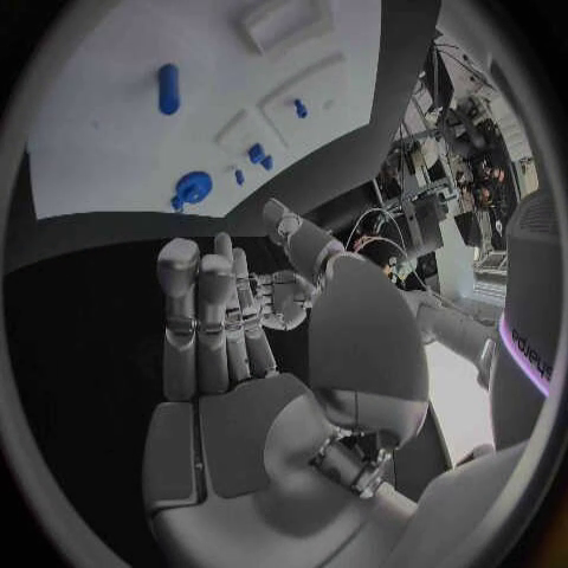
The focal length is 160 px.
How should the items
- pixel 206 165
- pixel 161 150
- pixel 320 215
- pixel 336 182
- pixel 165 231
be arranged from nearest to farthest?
1. pixel 161 150
2. pixel 206 165
3. pixel 165 231
4. pixel 336 182
5. pixel 320 215

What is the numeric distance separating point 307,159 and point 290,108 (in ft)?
0.505

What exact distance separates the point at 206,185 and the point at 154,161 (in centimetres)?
9.1

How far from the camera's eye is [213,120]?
13.6cm

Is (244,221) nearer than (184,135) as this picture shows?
No

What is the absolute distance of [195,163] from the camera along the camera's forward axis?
0.604 ft

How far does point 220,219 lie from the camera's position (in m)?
0.412

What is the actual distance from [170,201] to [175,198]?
0.014 m

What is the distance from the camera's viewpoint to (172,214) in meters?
0.268

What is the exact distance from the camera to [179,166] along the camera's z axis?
0.171 m

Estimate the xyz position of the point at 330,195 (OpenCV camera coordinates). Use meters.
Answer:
(0.210, -0.286, 0.596)

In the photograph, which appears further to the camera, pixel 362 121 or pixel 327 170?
pixel 327 170

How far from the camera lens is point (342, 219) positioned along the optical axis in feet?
4.445

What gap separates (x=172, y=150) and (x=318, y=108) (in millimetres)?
199

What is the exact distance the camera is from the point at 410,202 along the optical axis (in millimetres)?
894

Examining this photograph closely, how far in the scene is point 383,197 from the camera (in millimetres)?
1382

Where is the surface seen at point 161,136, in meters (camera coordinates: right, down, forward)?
(-0.130, -0.129, 0.116)
